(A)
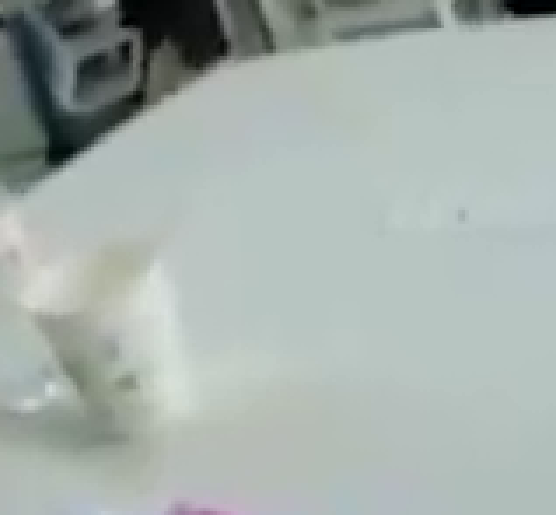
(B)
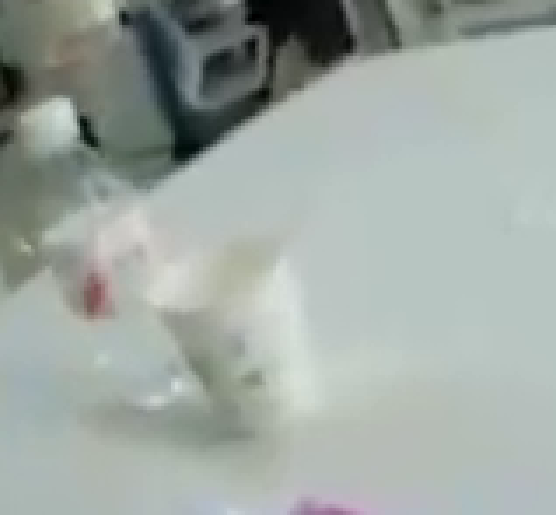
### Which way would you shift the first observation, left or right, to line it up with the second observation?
right

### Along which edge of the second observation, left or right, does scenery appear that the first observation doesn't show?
left

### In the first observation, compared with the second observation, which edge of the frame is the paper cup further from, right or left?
right

